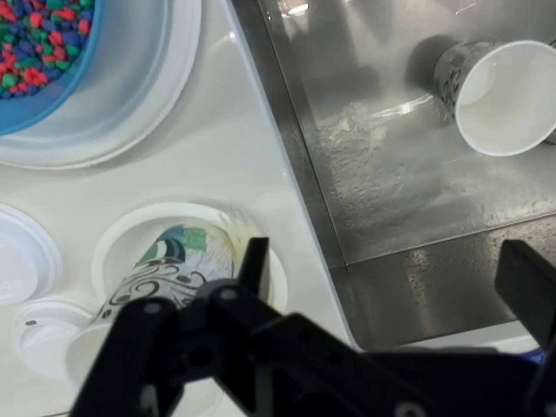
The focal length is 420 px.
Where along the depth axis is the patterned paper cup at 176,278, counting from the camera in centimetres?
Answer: About 25.5 centimetres.
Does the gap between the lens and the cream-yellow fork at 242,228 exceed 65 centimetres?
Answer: No.
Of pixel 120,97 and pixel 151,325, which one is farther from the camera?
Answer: Pixel 120,97 is further away.
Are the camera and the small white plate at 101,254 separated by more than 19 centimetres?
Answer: Yes.
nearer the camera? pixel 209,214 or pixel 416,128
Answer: Pixel 209,214 is closest.
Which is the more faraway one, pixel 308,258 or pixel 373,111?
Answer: Pixel 373,111, by depth.
